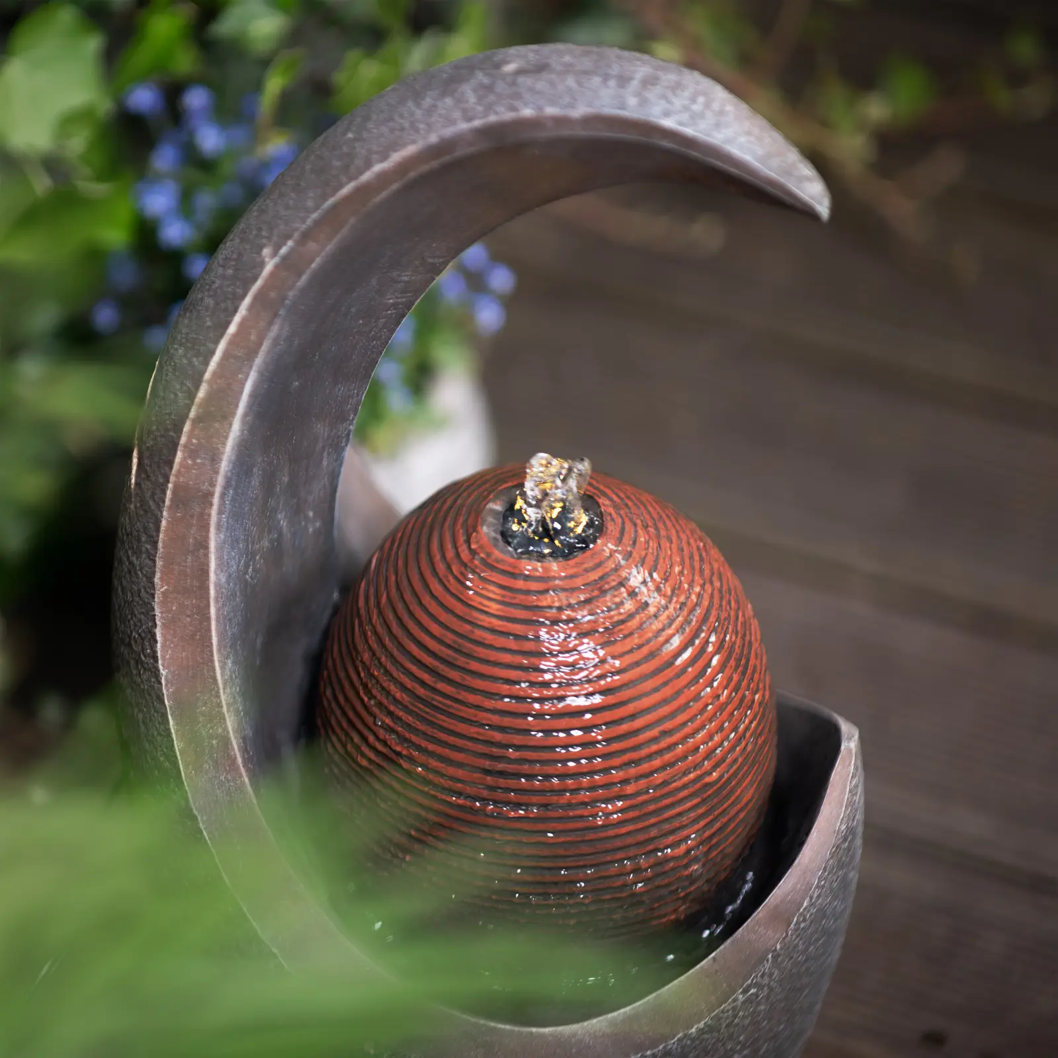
Estimate how far the pale planter located at [412, 469] lies from the dark nozzle opening located at [551, 511] in the physical scene. (in millimeters)

448 mm

How much jaw opening does the dark nozzle opening require? (in millimeters)

47 mm

Estimate the distance between the camera and the pale planter. (in millimeters)

1257 mm

Is the breadth of the ribbed terracotta sphere smaller than 510 mm?

yes

